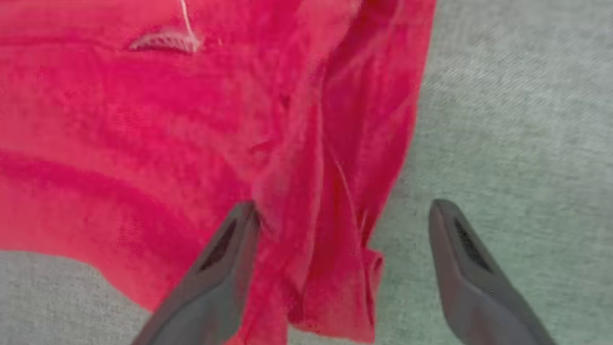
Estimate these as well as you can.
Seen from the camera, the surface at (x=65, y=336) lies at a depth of 15.5 centimetres.
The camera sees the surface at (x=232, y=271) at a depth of 8.5 centimetres.
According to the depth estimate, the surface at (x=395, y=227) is 12.0 centimetres from the camera.
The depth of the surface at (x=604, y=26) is 10.4 centimetres.
